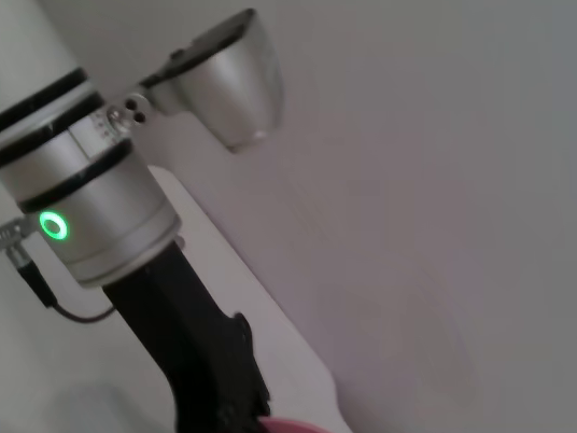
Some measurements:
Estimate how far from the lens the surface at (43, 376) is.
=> 0.507 m
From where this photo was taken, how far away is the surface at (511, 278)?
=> 0.458 m
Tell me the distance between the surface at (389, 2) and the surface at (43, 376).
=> 0.384 m
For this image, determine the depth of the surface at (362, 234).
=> 0.570 m
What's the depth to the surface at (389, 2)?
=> 0.476 m
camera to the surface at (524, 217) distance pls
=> 0.439 m
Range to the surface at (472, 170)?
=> 0.464 m
